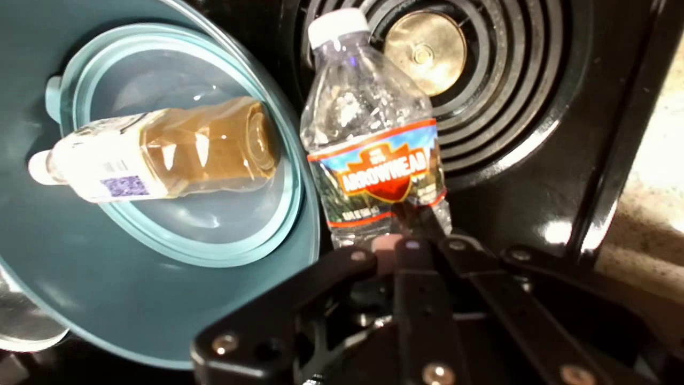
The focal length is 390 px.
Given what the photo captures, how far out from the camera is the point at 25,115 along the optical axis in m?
0.316

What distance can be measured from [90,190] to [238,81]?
0.140m

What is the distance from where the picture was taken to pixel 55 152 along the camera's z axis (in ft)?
0.959

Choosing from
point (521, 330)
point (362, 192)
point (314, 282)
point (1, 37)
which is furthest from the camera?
point (1, 37)

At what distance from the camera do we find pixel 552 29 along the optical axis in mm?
281

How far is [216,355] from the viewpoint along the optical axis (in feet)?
0.268

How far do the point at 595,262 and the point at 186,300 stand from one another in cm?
37.5

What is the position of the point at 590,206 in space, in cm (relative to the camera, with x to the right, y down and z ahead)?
(21.0, 1.2, 33.5)

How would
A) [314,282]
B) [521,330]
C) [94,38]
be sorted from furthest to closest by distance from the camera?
[94,38] > [314,282] > [521,330]

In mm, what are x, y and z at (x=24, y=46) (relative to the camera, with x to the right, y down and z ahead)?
(-227, -104, 279)

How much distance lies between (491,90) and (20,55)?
349 millimetres

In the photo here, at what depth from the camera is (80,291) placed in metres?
0.336

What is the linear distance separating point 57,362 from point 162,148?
0.522 m

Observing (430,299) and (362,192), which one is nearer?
(430,299)

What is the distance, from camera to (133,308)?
348 mm

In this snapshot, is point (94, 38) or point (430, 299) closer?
point (430, 299)

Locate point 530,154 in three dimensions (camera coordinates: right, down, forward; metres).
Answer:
(0.153, -0.032, 0.323)

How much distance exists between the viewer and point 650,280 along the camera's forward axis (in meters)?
0.410

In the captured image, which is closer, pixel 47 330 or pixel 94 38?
pixel 94 38

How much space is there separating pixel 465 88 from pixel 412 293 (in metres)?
0.250

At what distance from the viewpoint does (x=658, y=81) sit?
286 mm

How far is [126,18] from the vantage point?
0.927ft

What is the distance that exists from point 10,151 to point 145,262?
14.1 cm
